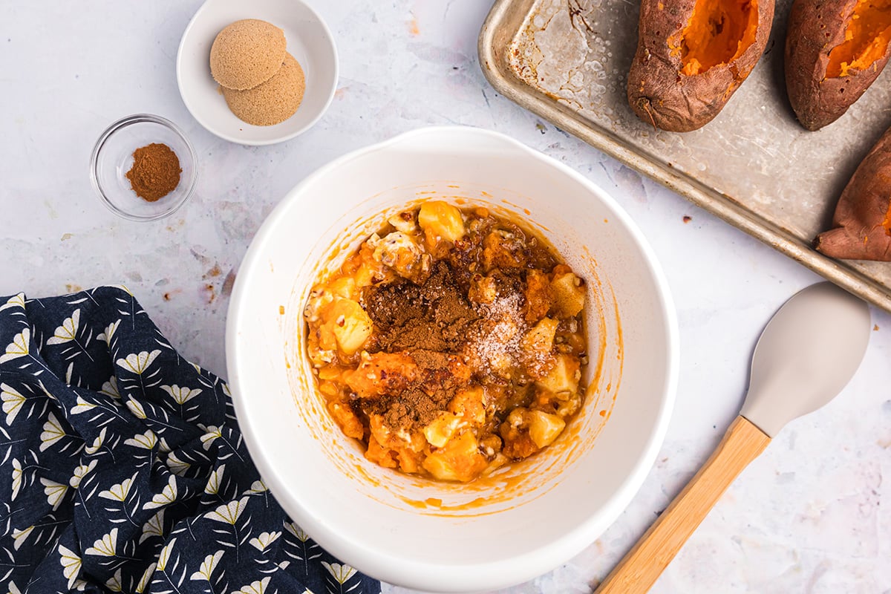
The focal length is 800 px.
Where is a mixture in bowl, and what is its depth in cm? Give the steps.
Position in the image: (451, 342)
Endpoints: (309, 344), (584, 339)
Size in the image = sqrt((584 - 309)^2 + (344 - 339)^2) = 275 px
Physical size ≈ 14.4 cm
Distance from the camera = focal length * physical size / size in the image = 800 * 14.4 / 275 = 41.9 cm
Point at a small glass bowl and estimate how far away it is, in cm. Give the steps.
Position in the image: (122, 161)
Endpoints: (122, 217), (157, 116)
Size in the image = sqrt((157 - 122)^2 + (217 - 116)^2) = 107 px
Physical size ≈ 6.3 cm
Distance from the camera = focal length * physical size / size in the image = 800 * 6.3 / 107 = 47.1 cm
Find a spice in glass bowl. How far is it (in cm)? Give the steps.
Position in the image: (154, 172)
Endpoints: (146, 201), (161, 143)
Size in the image = sqrt((161 - 146)^2 + (201 - 143)^2) = 60 px
Physical size ≈ 3.5 cm
Distance from the camera = focal length * physical size / size in the image = 800 * 3.5 / 60 = 46.7 cm
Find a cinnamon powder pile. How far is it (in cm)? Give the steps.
Position in the image: (422, 338)
Endpoints: (413, 427), (436, 263)
Size in the image = sqrt((436 - 413)^2 + (427 - 263)^2) = 166 px
Physical size ≈ 8.6 cm
Distance from the camera = focal length * physical size / size in the image = 800 * 8.6 / 166 = 41.4 cm
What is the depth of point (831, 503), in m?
0.495
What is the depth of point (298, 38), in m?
0.479
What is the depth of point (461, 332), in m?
0.414
